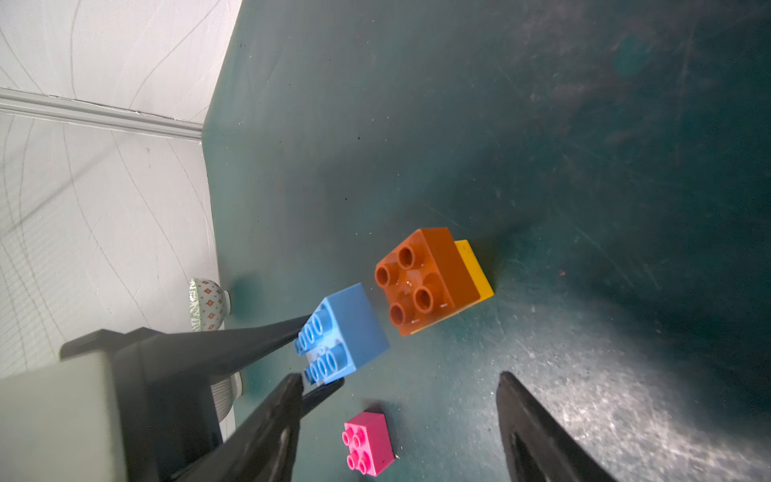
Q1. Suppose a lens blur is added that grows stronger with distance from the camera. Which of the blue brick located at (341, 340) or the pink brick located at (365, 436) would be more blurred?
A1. The pink brick.

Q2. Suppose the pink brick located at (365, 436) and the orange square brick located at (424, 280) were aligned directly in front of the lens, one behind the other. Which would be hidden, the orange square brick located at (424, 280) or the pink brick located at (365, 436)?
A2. The pink brick.

